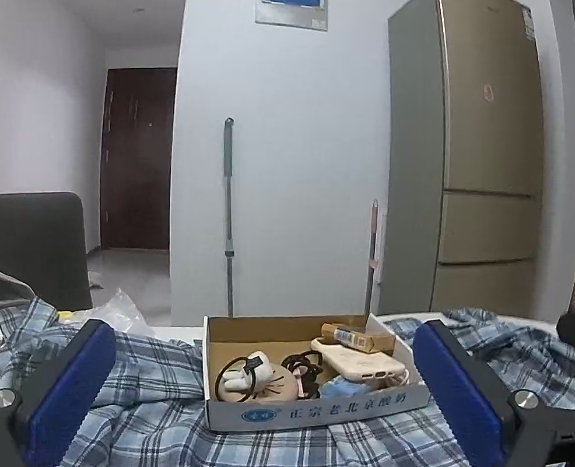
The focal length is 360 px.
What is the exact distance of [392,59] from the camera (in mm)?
1454

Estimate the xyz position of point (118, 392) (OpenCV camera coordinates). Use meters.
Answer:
(-0.155, 0.151, 0.286)

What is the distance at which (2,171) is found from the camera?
1.75 m

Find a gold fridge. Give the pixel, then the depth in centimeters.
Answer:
(476, 140), 108.2 centimeters

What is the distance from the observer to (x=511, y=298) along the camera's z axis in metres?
1.23

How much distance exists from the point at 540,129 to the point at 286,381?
4.594ft

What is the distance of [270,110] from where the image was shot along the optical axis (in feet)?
4.73

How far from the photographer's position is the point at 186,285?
4.865 ft

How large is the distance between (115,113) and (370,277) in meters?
3.68

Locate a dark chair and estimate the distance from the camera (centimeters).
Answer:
[32, 250], 84.5 centimeters

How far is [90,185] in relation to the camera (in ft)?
11.37

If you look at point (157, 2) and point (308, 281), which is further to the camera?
point (157, 2)

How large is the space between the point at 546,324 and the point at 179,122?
55.77 inches

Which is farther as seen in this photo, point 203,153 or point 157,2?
point 157,2

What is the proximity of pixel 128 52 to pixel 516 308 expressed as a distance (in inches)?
174.17

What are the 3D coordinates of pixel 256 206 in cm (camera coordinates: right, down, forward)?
(-12.7, -11.1, 148.7)

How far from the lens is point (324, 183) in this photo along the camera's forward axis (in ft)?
5.00

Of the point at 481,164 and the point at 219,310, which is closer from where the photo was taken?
the point at 481,164

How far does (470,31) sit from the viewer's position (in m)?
1.01

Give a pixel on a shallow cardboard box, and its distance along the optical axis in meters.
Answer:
[312,411], 0.310 meters
